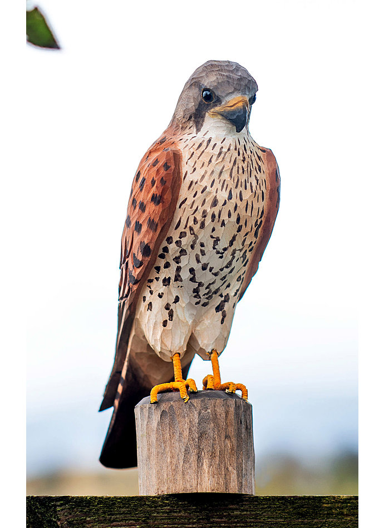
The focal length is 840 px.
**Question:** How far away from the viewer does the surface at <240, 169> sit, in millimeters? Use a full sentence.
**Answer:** In camera coordinates, the surface at <240, 169> has a depth of 629 mm.

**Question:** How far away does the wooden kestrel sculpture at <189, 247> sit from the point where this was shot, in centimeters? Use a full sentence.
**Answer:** The camera is separated from the wooden kestrel sculpture at <189, 247> by 63 cm.

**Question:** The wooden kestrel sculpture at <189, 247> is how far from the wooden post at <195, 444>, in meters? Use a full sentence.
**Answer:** Taking depth into account, the wooden post at <195, 444> and the wooden kestrel sculpture at <189, 247> are 0.15 m apart.

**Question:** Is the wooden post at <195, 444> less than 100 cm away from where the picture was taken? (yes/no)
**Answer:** yes

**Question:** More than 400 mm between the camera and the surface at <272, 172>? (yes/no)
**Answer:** yes

